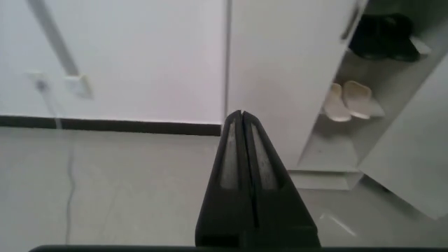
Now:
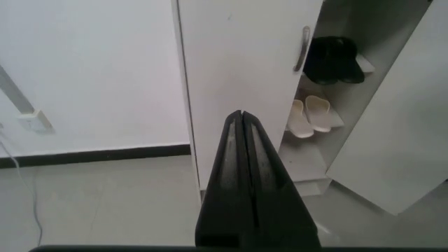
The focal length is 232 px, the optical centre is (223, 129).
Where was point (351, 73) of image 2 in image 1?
[403, 50]
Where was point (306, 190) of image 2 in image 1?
[333, 183]
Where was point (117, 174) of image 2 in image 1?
[146, 145]
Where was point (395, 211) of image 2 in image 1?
[436, 215]
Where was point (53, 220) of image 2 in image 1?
[85, 179]
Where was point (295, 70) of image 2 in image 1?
[342, 38]
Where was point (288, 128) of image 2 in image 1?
[322, 111]
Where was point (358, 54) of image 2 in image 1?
[413, 36]
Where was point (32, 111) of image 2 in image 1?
[77, 74]
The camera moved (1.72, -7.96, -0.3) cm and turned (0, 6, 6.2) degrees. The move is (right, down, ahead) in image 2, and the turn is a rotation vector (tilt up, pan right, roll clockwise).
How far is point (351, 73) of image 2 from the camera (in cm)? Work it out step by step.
Match in image 1: (403, 50)
Lens distortion: small
Corrected for the turn = (403, 50) rotated by (0, -6, -6.2) degrees = (358, 39)
Parallax in y = 39 − 73 = -34 px
Pixels from centre = 39 − 129 = -90 px
Depth = (focal length × move down − pixels from centre × move ahead) / parallax = (232 × (-7.96) − (-90) × (-0.3)) / (-34) = (-1846.72 − 27) / (-34) = -1873.72 / (-34) = 55.1 cm
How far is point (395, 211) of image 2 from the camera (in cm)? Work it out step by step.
Match in image 1: (436, 215)
Lens distortion: small
Corrected for the turn = (436, 215) rotated by (0, -6, -6.2) degrees = (402, 187)
Parallax in y = 187 − 211 = -24 px
Pixels from centre = 187 − 129 = 58 px
Depth = (focal length × move down − pixels from centre × move ahead) / parallax = (232 × (-7.96) − 58 × (-0.3)) / (-24) = (-1846.72 − (-17.4)) / (-24) = -1829.32 / (-24) = 76.2 cm
